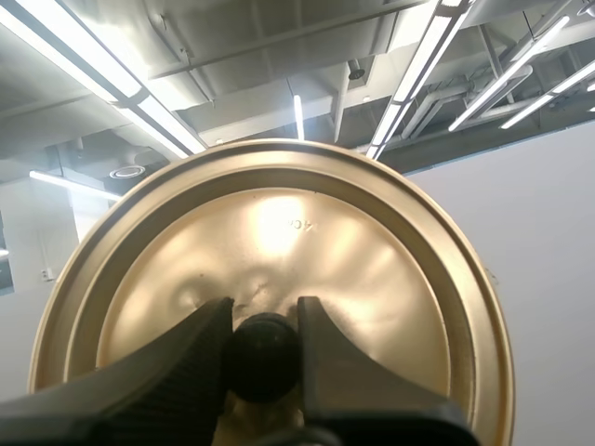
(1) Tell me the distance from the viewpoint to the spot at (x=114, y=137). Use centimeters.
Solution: Roughly 311.0cm from the viewpoint.
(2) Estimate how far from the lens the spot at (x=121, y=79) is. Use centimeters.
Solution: About 180.2cm.
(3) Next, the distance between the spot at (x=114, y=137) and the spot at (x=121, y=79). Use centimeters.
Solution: Somewhere around 149.3cm.
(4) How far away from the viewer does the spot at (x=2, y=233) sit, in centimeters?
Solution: About 344.0cm.
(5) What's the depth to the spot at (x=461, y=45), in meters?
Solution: 3.378m from the camera.
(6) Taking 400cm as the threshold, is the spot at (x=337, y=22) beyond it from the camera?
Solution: No.
